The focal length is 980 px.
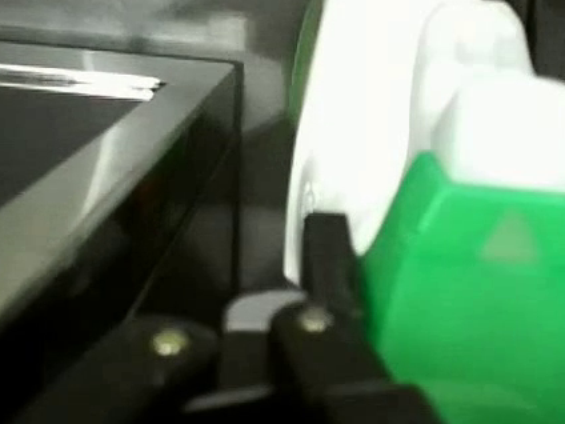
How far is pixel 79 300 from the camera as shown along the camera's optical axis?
0.502 ft

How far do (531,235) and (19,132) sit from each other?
5.87 inches

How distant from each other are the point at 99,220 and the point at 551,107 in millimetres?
76

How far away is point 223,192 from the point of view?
13.95 inches

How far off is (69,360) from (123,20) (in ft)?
0.888

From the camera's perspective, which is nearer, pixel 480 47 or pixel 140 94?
pixel 480 47

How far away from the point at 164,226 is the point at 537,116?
0.373 feet

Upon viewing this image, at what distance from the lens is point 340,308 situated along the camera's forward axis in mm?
133

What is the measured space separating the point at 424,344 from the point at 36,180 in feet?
0.290

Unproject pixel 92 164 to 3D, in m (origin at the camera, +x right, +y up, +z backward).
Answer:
(-0.039, 0.010, -0.199)

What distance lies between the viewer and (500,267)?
0.131 metres

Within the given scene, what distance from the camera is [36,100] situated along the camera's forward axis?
291 millimetres

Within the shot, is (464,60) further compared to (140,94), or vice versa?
(140,94)

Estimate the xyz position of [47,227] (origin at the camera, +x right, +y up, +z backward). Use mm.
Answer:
(-38, -2, -156)

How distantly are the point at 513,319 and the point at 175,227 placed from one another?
5.07 inches

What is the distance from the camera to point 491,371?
13.5cm

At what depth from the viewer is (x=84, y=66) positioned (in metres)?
0.342

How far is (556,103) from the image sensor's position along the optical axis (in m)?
0.135

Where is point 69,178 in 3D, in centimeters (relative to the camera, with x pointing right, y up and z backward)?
(-4.1, 0.7, -18.8)

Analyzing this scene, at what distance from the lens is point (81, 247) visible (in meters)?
0.153
